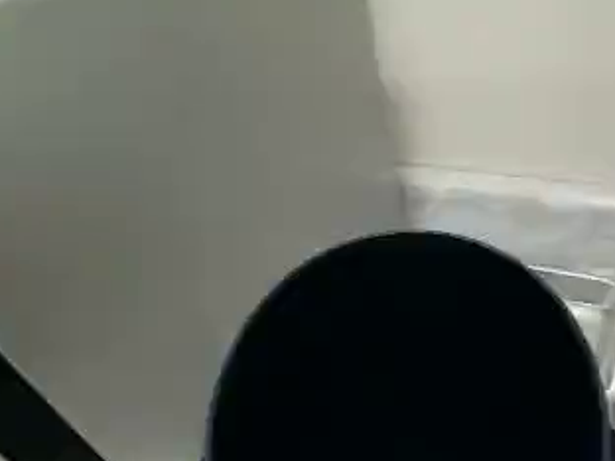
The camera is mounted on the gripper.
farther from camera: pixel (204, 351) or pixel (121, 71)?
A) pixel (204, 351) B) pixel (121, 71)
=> A) pixel (204, 351)
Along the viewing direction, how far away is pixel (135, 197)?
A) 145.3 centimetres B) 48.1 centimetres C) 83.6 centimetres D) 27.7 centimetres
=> D) 27.7 centimetres
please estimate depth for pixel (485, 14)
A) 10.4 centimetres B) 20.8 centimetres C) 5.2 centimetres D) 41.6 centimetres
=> D) 41.6 centimetres
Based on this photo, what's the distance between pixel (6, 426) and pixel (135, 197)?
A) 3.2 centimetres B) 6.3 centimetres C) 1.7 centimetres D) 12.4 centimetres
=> D) 12.4 centimetres
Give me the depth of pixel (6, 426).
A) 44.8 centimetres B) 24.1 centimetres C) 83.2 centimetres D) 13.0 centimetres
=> B) 24.1 centimetres
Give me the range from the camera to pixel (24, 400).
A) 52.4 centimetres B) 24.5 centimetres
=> B) 24.5 centimetres
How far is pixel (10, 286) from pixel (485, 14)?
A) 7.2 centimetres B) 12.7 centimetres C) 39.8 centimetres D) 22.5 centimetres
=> C) 39.8 centimetres
